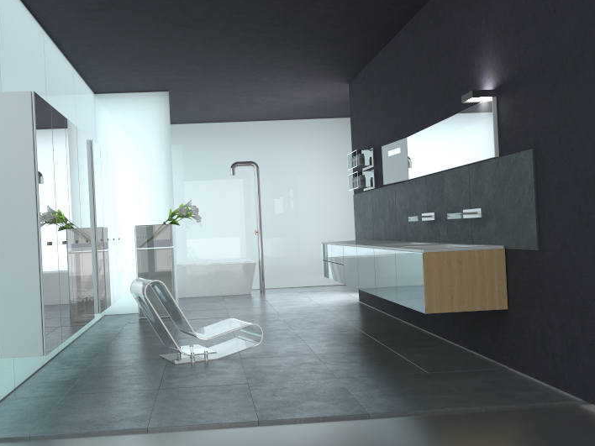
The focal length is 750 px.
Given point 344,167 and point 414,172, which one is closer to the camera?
point 414,172

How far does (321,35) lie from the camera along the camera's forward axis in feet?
31.6

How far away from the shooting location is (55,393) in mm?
6286

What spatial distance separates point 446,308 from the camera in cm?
656

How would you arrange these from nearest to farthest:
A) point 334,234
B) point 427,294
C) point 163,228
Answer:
point 427,294, point 163,228, point 334,234

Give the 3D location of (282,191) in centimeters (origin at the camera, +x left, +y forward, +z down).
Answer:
(33, 1673, -70)

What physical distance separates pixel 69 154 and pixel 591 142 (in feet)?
16.4

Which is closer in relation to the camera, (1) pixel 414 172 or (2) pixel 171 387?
(2) pixel 171 387

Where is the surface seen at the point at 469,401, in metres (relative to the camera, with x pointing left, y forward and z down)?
(-1.25, 5.52, 1.30)

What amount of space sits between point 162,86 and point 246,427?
27.4 feet

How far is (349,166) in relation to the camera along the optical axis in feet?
39.8

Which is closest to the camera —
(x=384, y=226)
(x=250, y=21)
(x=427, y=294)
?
(x=427, y=294)

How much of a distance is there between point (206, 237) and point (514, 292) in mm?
10756

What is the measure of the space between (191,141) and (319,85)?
4.50 metres

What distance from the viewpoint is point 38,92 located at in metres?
8.10

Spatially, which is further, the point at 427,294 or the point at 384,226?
the point at 384,226

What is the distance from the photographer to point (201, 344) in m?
8.75

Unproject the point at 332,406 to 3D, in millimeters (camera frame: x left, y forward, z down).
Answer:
(-254, 5476, 1349)

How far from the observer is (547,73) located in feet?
18.8

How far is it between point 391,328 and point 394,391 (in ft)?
11.8

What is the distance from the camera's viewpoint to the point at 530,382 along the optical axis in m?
6.08

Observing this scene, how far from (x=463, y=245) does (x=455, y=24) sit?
223 cm

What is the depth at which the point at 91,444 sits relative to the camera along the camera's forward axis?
15.6 ft
